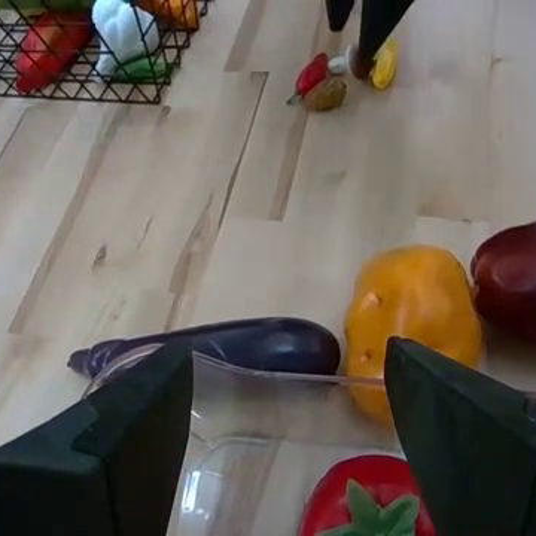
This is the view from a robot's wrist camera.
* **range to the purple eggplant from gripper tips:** 146 mm.
